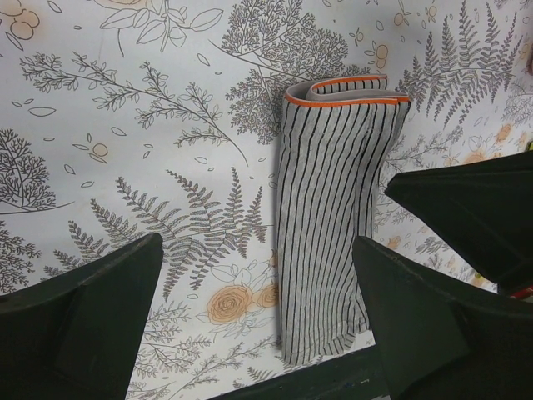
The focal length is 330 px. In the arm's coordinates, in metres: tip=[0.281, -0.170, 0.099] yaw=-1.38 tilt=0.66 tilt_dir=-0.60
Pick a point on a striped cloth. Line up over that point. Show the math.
Striped cloth: pixel (343, 122)
Where the gripper would land: (198, 184)
Offset right in the image ≈ 0.082 m
Offset up in the image ≈ 0.039 m
Image right, in the arm's axes = (cos(yaw), sin(yaw)) = (cos(-1.38), sin(-1.38)) = (0.190, -0.982)
Image up, in the arm's axes = (-sin(yaw), cos(yaw)) = (0.982, 0.190)
Move = offset right × image right + offset up × image up = 0.082 × (0.190, -0.982) + 0.039 × (0.982, 0.190) = (0.054, -0.073) m
New position = tip + move = (0.281, -0.170) + (0.054, -0.073) = (0.335, -0.243) m
Distance to move = √(0.054² + (-0.073)²) = 0.091 m
Lined up to begin with (within 0.02 m)? 0.091 ≥ 0.02, so no
